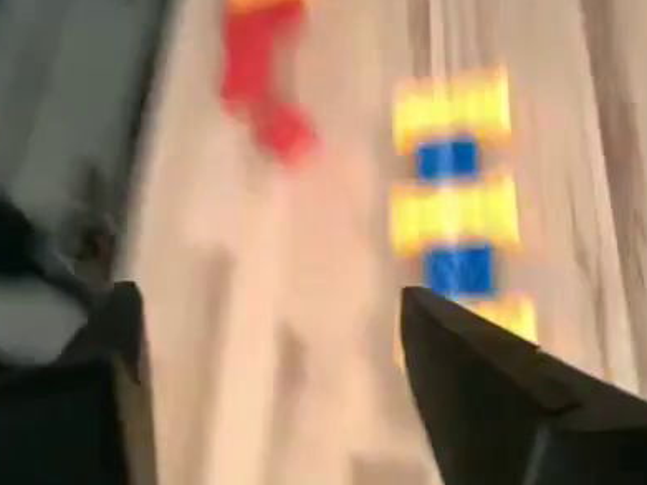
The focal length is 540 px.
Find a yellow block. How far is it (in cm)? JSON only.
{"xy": [462, 106], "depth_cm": 29.9}
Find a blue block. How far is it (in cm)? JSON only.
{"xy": [459, 265], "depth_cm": 26.6}
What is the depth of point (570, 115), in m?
0.292
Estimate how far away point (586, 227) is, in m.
0.268
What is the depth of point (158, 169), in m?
0.419
